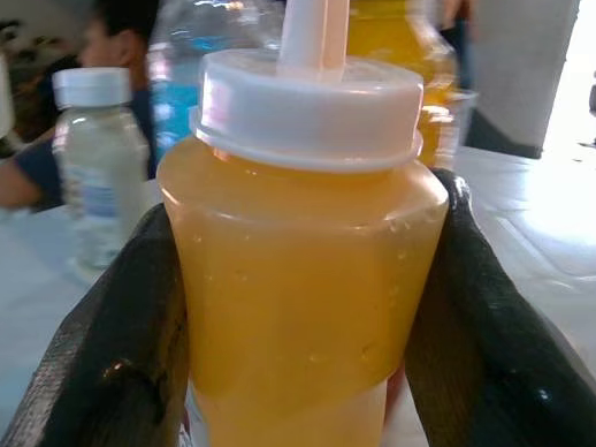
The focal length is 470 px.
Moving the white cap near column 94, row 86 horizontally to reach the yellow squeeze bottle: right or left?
right
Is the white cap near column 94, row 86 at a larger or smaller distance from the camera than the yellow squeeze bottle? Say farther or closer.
farther
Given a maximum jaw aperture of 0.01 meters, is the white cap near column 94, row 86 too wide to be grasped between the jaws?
Yep
